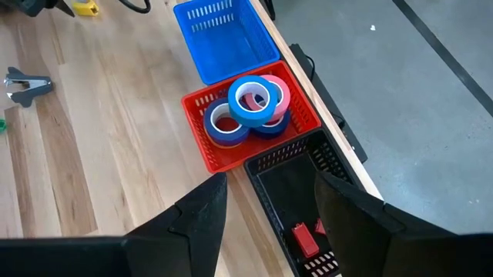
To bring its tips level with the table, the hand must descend 24 cm.
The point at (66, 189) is 0 cm above the table.
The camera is 35 cm above the table.
